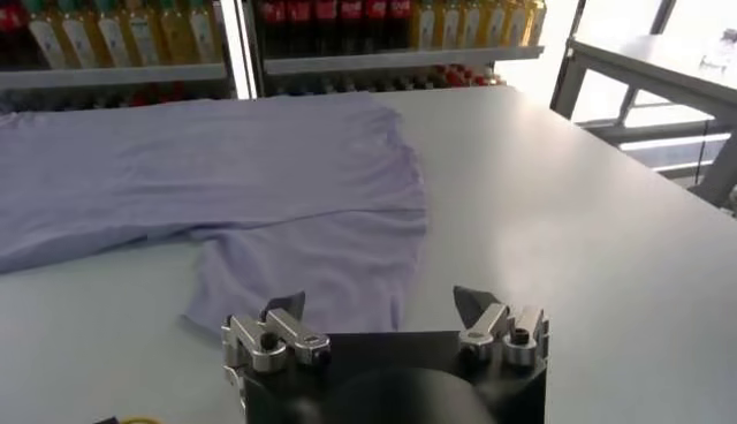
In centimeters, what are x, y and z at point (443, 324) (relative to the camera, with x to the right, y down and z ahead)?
(5.0, 7.7, 27.1)

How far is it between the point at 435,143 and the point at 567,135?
0.189 metres

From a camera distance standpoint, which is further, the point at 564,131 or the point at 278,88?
the point at 278,88

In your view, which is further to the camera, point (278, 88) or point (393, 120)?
point (278, 88)

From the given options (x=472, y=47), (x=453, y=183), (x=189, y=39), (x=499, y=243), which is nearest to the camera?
(x=499, y=243)

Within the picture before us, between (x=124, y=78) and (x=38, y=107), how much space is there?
15.13 inches

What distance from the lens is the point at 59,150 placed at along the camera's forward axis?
0.463 metres

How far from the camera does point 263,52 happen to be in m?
1.043

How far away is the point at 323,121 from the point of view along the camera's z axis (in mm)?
545

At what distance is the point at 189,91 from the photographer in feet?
4.014

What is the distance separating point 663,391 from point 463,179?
0.258 meters

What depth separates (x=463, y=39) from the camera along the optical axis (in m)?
1.154

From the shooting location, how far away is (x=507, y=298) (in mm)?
291

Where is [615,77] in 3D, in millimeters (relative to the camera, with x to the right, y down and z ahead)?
(610, -349, 951)

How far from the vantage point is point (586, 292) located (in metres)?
0.297

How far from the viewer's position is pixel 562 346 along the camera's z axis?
25.8cm

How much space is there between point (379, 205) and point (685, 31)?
2.478 meters

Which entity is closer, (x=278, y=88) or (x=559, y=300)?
(x=559, y=300)

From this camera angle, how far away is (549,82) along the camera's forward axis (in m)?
1.868

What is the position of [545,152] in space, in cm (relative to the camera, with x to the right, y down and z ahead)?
(21.9, -8.1, 48.3)

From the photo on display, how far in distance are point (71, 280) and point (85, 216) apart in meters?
0.091

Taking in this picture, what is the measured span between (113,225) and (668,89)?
102.8cm

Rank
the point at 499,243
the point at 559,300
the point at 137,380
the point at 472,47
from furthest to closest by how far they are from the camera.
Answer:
the point at 472,47
the point at 499,243
the point at 559,300
the point at 137,380
